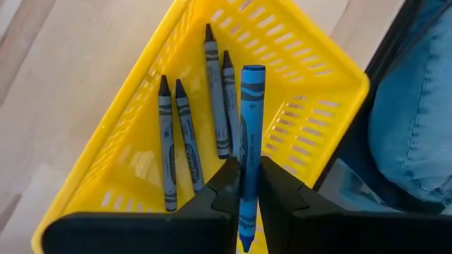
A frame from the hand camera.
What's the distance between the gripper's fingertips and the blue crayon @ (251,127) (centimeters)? 3.0 centimeters
